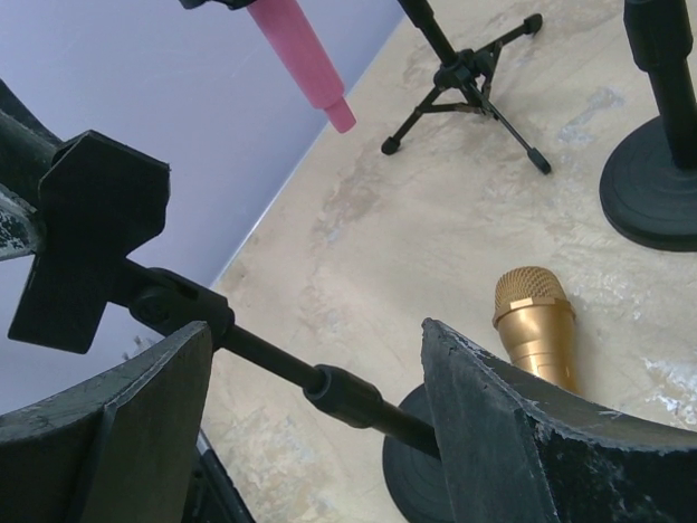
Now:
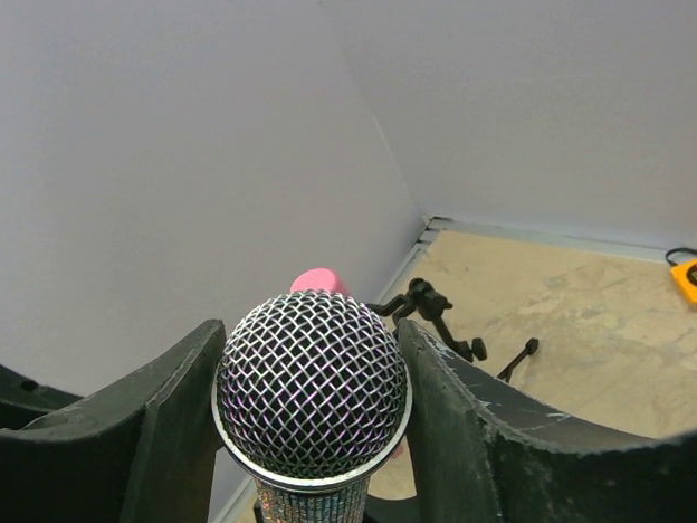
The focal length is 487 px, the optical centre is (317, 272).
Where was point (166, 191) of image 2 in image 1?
out of view
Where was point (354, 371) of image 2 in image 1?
moved
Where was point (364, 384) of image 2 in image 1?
moved
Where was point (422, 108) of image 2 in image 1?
out of view
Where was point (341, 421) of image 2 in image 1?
moved
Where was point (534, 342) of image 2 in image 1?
[537, 19]
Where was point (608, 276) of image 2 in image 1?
out of view
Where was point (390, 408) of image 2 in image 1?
moved
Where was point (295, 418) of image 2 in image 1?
moved
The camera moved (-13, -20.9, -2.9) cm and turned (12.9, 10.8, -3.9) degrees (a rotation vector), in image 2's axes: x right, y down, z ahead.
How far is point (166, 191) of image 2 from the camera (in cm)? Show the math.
In image 1: out of view, so can't triangulate
Depth by eye ≈ 57.1 cm
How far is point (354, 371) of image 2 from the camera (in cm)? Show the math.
In image 1: it moved, so can't triangulate
Depth by eye ≈ 11.1 cm
